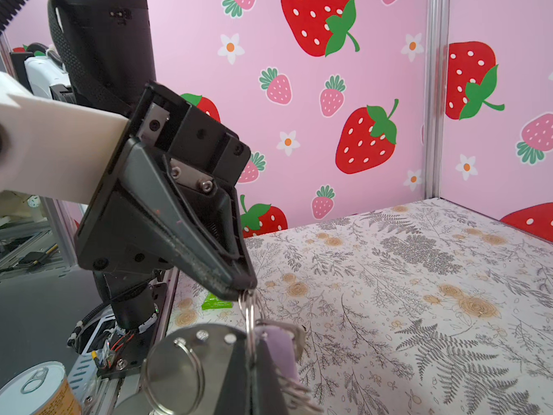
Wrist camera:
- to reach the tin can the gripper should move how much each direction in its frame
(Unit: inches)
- Left by 8.9 in; down by 9.0 in; forward by 4.1 in
